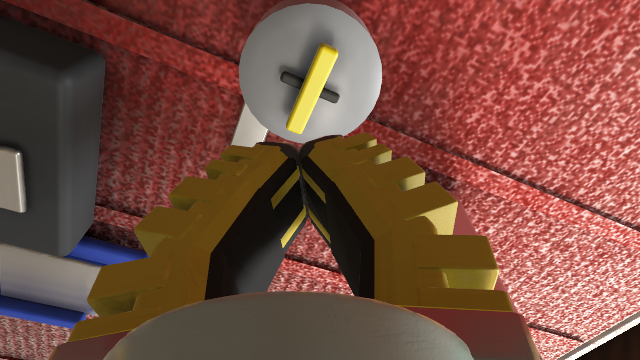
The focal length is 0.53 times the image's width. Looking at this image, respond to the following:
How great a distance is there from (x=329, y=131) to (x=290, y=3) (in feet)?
0.235

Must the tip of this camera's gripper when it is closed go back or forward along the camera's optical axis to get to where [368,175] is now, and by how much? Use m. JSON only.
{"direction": "back", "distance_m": 0.025}

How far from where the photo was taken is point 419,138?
0.289m

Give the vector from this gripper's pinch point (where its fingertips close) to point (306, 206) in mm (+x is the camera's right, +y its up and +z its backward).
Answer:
(1, -5, -6)

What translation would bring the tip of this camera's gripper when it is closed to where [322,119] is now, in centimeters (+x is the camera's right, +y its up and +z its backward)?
(0.7, 4.0, -8.4)

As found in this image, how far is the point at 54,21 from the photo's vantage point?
233 millimetres

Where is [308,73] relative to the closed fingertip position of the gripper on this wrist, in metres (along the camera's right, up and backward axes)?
(0.000, 0.058, -0.057)

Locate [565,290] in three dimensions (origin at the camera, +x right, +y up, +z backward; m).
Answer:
(0.296, -0.133, -0.416)

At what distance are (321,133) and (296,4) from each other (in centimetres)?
7.1

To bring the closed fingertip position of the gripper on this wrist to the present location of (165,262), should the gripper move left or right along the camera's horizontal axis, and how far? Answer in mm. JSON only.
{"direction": "left", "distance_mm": 28}

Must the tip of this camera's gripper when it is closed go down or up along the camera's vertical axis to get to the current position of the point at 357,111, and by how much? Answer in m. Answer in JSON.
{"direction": "up", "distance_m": 0.044}

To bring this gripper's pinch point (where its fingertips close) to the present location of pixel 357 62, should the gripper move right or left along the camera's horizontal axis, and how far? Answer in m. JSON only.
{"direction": "right", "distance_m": 0.025}

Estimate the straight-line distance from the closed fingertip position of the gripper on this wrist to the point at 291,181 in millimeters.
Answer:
10

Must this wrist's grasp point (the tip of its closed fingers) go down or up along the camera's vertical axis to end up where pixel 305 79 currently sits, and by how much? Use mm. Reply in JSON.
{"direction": "up", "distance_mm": 56}

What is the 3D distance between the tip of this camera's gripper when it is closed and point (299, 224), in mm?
12

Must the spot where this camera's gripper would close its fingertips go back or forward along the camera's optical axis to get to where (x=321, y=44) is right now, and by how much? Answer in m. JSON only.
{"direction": "forward", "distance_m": 0.050}

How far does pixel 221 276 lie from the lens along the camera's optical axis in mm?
74

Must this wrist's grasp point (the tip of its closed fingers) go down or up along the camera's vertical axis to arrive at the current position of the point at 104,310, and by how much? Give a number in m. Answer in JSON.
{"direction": "down", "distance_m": 0.023}

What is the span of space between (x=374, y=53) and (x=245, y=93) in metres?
0.075

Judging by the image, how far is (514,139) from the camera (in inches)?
11.42
